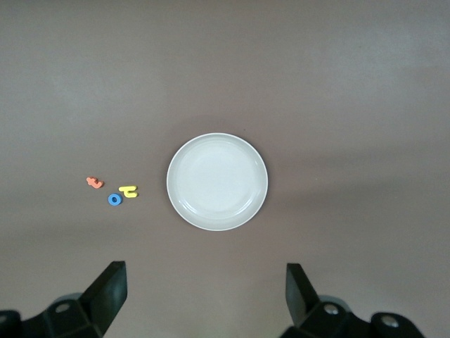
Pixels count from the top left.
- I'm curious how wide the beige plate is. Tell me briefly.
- Somewhere near 20.0 centimetres.
